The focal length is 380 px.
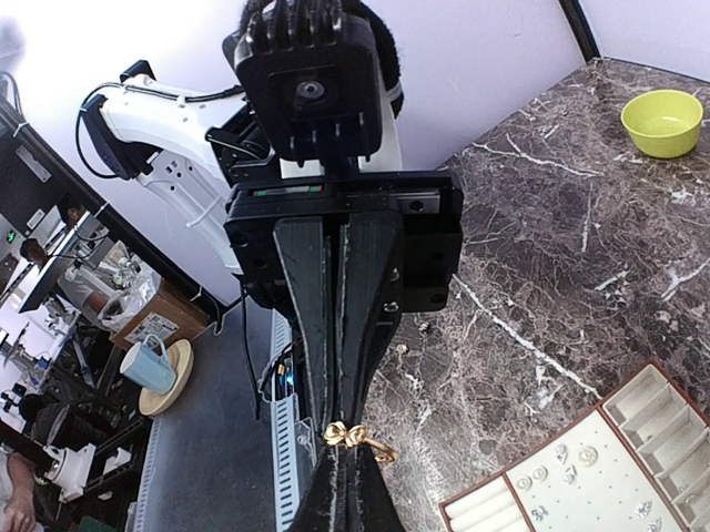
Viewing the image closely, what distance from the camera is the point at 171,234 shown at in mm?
723

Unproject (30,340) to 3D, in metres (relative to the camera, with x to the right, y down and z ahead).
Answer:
(-2.680, 0.632, 2.442)

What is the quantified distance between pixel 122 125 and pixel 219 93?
4.80 inches

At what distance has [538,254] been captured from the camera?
402mm

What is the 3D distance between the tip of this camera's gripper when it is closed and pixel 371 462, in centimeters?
1.6

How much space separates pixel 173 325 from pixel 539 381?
0.758 m

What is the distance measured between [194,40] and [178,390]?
0.663 meters

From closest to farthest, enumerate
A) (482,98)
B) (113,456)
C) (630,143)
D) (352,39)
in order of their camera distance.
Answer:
(352,39), (630,143), (482,98), (113,456)

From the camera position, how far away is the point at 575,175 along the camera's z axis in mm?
436

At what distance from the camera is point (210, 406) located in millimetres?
611

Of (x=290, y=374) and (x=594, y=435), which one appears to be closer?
(x=594, y=435)

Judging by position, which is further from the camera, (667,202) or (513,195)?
(513,195)

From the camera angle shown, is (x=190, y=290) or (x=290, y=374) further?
(x=190, y=290)

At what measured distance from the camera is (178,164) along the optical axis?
42.4 cm

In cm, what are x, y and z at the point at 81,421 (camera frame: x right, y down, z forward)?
(-172.3, 101.6, 194.2)

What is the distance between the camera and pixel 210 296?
2.645ft

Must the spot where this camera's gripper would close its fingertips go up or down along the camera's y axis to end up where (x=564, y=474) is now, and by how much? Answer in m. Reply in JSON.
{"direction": "down", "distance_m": 0.102}

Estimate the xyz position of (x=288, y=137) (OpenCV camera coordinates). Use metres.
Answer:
(-0.017, -0.039, 0.110)

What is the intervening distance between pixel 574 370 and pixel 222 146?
34.6 cm

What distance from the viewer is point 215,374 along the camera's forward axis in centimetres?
67.4

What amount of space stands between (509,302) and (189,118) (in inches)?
14.30

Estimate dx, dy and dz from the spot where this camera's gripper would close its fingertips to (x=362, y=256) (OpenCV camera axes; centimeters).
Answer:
(0.6, -5.5, 3.8)

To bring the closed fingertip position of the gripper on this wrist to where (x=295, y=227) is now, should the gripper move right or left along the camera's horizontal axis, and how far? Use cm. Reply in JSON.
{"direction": "left", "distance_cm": 1.8}

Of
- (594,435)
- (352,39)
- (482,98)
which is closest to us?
(352,39)

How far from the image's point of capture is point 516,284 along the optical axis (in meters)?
0.396

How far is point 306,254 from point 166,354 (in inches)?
31.22

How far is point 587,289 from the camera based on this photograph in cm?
33.0
